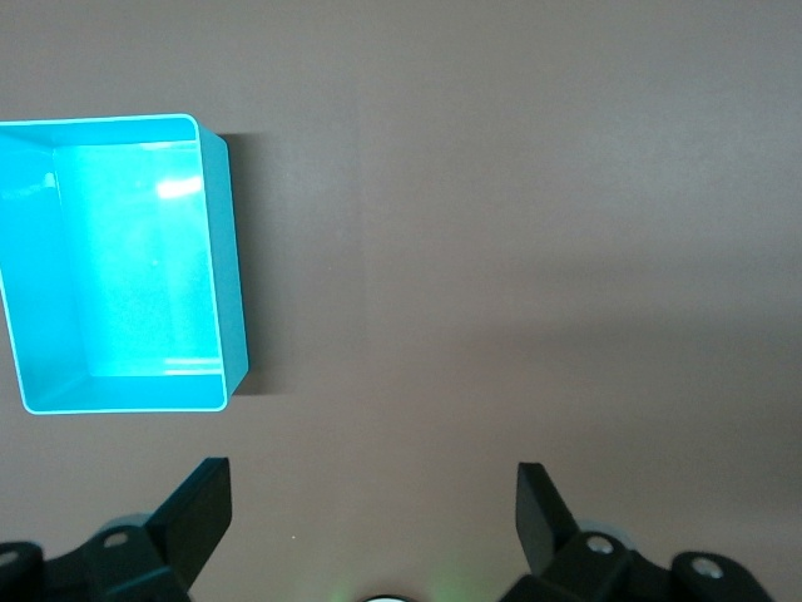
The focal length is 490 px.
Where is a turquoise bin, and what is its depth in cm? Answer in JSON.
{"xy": [120, 270], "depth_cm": 62.4}
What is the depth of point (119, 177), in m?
0.60
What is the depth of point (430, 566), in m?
0.69
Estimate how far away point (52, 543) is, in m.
0.70
